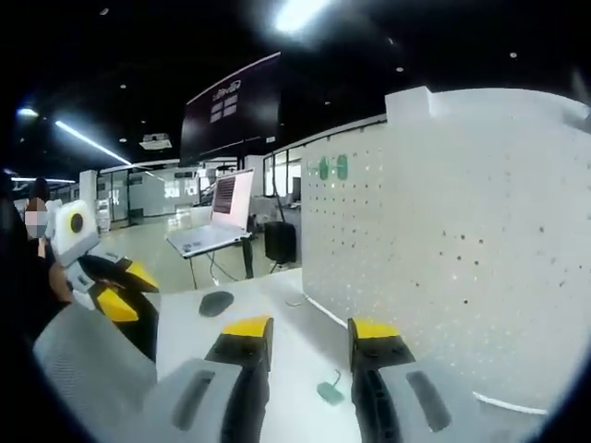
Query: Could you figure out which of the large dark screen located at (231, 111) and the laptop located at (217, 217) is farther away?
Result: the laptop
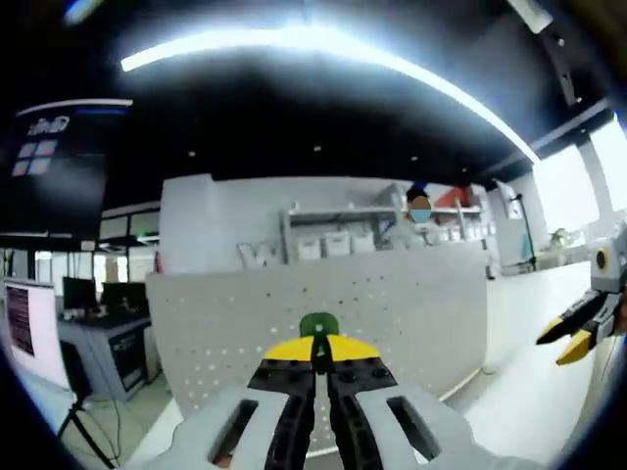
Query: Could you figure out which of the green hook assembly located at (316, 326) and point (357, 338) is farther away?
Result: point (357, 338)
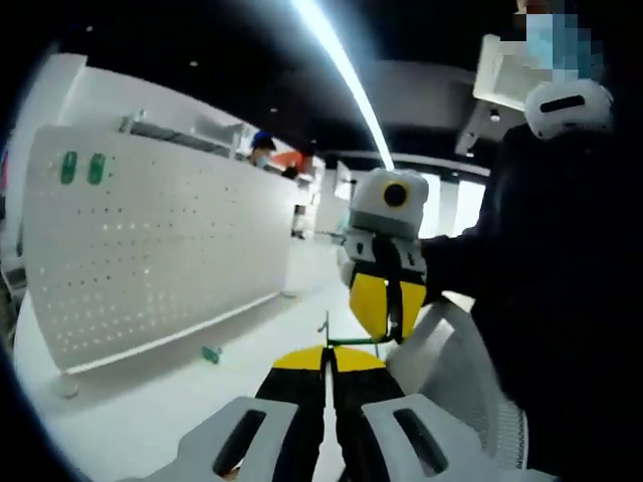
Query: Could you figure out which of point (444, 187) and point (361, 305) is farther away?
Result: point (444, 187)
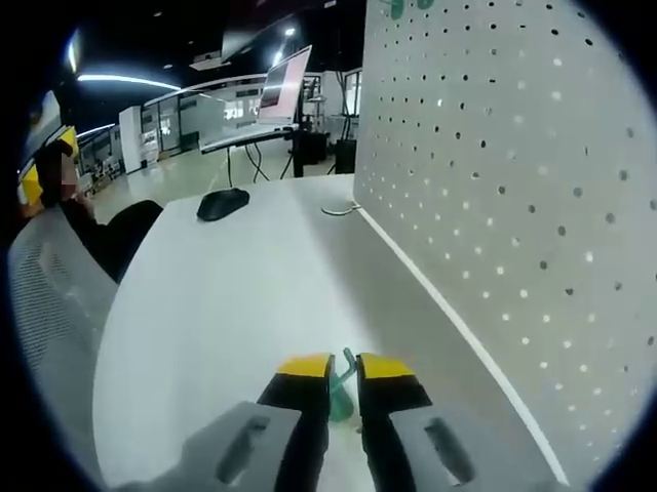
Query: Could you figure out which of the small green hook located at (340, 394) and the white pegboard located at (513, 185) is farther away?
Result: the small green hook
